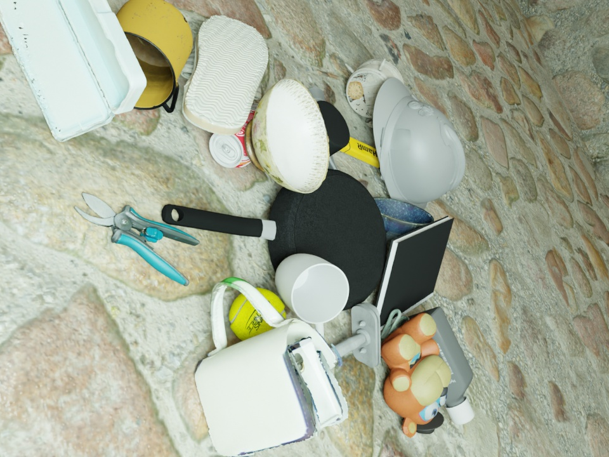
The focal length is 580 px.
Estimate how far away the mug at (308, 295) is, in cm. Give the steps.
Opposite edges: (279, 263), (343, 309)
Actual size: about 9.5 cm
Size in the image = sqrt((343 - 279)^2 + (309 - 263)^2) = 79 px
Depth = focal length * actual size / size in the image = 580 * 9.5 / 79 = 69.7 cm
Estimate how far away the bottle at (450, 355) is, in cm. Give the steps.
Opposite edges: (440, 307), (463, 424)
Actual size: about 18.2 cm
Size in the image = sqrt((463 - 440)^2 + (424 - 307)^2) = 119 px
Depth = focal length * actual size / size in the image = 580 * 18.2 / 119 = 88.7 cm
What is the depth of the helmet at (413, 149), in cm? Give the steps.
Opposite edges: (388, 78), (439, 198)
Actual size: about 23.2 cm
Size in the image = sqrt((439 - 388)^2 + (198 - 78)^2) = 130 px
Depth = focal length * actual size / size in the image = 580 * 23.2 / 130 = 103.5 cm
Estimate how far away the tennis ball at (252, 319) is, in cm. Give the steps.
Opposite edges: (230, 326), (284, 304)
Actual size: about 6.8 cm
Size in the image = sqrt((284 - 230)^2 + (326 - 304)^2) = 58 px
Depth = focal length * actual size / size in the image = 580 * 6.8 / 58 = 68.0 cm
